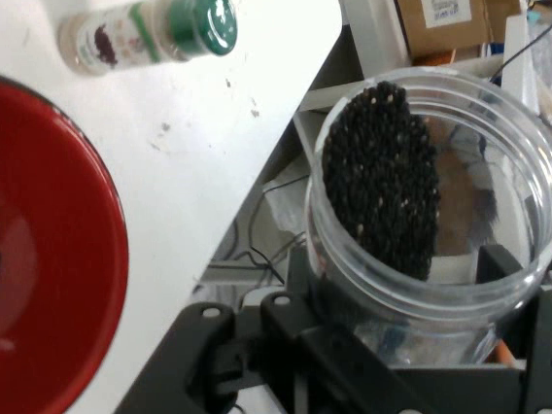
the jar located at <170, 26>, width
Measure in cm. 3.3
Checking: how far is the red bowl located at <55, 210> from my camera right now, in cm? 29.6
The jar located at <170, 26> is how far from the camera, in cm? 31.7
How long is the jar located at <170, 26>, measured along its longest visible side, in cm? 10.5
